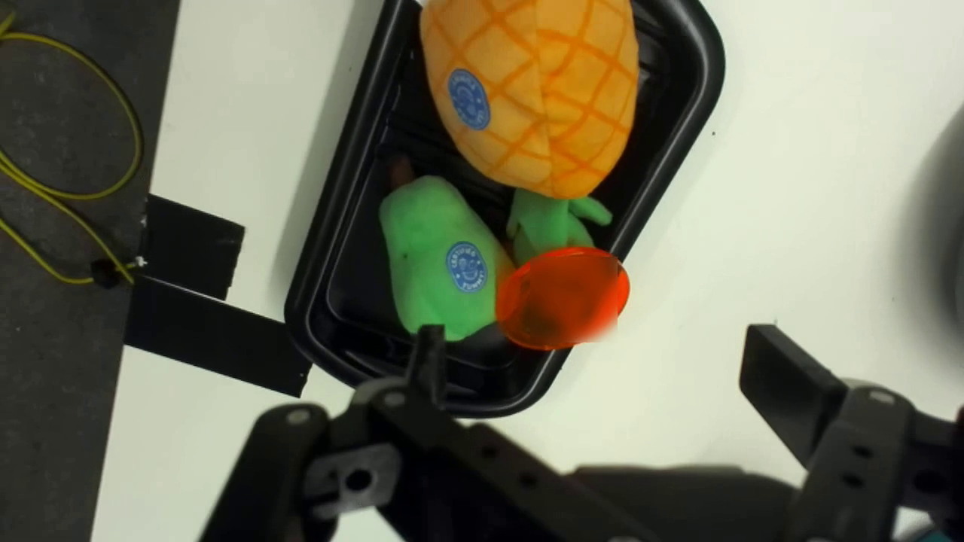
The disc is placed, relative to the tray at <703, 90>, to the left in this shot.
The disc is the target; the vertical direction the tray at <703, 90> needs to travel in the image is down.
